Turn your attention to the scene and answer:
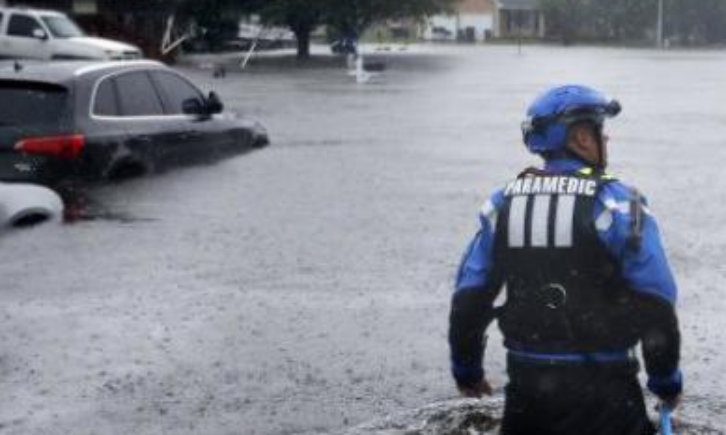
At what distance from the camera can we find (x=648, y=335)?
4988 millimetres

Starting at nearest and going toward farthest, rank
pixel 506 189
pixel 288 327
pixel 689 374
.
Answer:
pixel 506 189
pixel 689 374
pixel 288 327

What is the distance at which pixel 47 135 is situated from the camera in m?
13.7

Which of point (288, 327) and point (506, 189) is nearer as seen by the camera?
point (506, 189)

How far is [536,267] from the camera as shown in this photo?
497 centimetres

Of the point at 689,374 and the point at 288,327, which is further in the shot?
the point at 288,327

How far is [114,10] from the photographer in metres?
60.8

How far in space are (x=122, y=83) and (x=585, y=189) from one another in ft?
34.9

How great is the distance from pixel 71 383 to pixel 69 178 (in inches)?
260

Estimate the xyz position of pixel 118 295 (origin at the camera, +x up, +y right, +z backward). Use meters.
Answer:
(-0.52, -1.58, -9.85)

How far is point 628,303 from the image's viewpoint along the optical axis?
4.97 meters

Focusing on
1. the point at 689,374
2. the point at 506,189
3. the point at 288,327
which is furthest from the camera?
the point at 288,327

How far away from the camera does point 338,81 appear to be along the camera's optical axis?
39882 millimetres

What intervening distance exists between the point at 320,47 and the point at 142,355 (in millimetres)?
71699

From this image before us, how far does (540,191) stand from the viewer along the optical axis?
495 centimetres

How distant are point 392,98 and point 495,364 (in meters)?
24.2

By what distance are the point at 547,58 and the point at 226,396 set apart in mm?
55093

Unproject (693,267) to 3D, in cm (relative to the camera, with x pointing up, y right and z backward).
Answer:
(-37, 244, -1054)

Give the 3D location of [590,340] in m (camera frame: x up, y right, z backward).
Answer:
(-0.43, 0.79, -4.99)

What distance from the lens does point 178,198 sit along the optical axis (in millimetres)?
14231

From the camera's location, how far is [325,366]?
780 cm

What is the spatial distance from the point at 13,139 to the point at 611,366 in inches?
374
